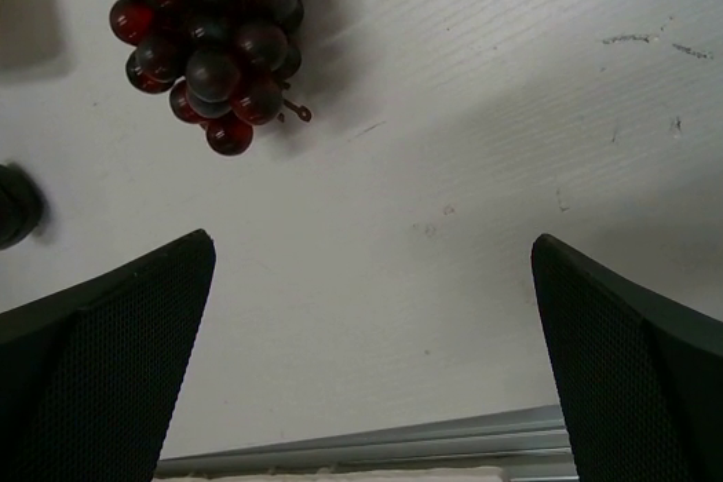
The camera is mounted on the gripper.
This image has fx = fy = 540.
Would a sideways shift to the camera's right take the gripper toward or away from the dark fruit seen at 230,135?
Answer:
Away from.
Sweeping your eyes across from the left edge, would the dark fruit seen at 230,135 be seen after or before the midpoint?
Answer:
Before.
